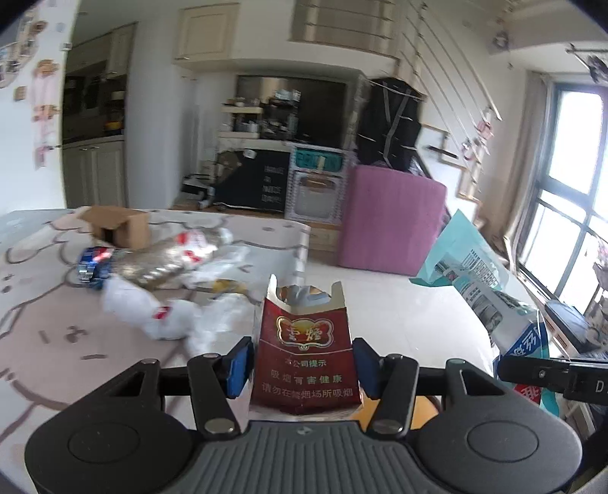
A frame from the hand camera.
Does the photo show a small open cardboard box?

yes

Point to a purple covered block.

[391, 220]

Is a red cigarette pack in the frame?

yes

